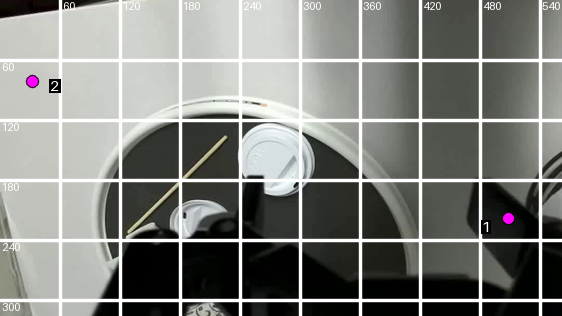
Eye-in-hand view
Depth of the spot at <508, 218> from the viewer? 0.129 m.
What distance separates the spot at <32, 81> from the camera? 0.514 m.
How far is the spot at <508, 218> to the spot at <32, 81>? 0.573 m.
